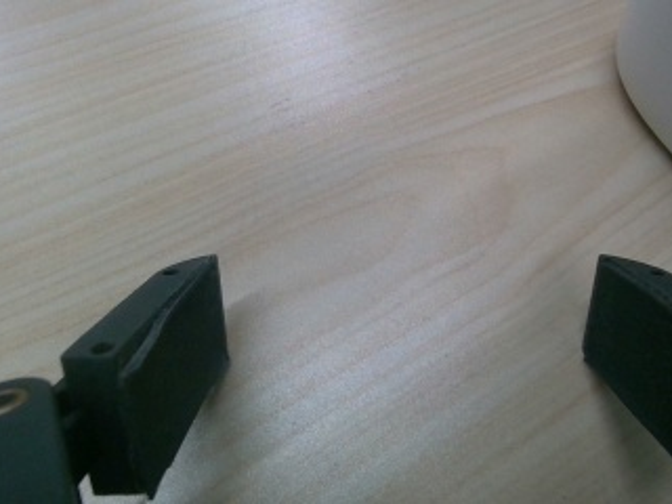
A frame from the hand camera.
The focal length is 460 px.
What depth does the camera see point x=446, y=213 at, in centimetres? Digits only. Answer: 12.6
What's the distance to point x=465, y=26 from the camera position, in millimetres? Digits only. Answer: 164
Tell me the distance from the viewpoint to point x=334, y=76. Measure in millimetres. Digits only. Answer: 153
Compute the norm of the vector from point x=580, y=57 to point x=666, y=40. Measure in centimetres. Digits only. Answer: 3.4
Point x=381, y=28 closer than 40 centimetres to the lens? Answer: yes
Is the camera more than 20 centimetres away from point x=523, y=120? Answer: no
